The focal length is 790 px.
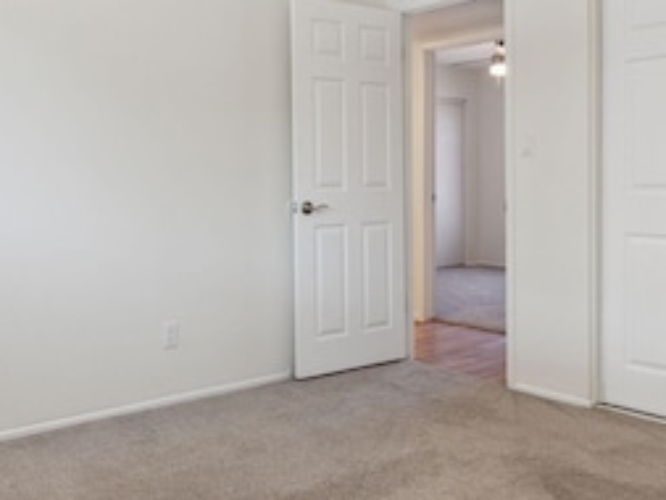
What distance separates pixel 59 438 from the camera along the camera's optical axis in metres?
3.43

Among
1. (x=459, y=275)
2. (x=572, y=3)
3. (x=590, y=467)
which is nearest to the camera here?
(x=590, y=467)

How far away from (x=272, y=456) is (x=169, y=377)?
91cm

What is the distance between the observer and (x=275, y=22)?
163 inches

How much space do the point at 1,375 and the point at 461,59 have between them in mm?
7082

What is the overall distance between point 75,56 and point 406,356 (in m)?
2.58

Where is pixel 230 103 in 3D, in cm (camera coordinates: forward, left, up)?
(401, 53, 76)

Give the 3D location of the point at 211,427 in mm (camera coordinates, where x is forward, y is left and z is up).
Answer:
(3562, 531, -759)

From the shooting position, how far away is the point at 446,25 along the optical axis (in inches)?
227

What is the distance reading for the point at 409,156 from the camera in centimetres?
480

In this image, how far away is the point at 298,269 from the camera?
4.23 meters

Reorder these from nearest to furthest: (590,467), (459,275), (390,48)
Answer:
(590,467)
(390,48)
(459,275)

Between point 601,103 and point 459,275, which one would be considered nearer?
point 601,103

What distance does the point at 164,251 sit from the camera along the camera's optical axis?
3832mm

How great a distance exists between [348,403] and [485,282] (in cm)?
468

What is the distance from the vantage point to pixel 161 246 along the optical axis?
12.5ft

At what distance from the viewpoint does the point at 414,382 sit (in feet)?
14.1

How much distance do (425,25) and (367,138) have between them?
1768mm

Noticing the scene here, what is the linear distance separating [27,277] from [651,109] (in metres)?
2.87

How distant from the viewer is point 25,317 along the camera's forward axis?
11.2ft

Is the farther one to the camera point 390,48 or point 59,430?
point 390,48

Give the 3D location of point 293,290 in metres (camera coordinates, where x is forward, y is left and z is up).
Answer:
(4.30, 0.21, -0.20)

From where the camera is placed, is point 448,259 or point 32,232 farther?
point 448,259
